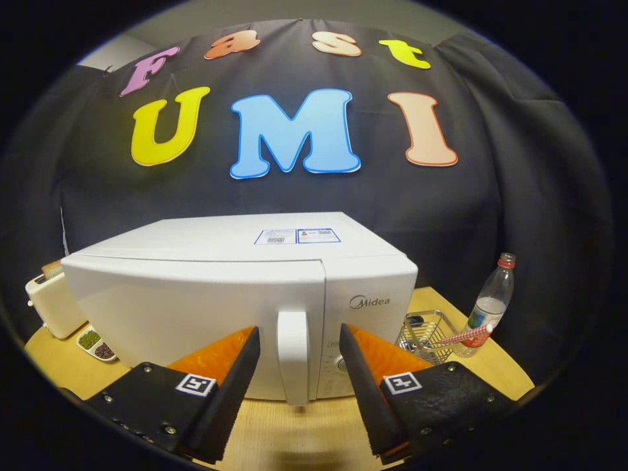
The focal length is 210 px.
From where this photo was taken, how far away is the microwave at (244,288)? 13 centimeters
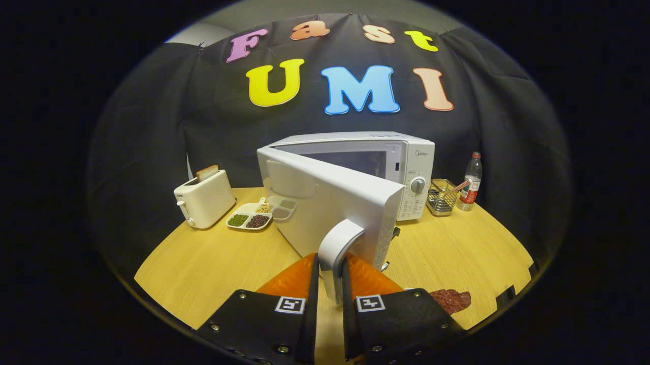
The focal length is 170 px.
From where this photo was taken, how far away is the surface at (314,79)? 62 centimeters
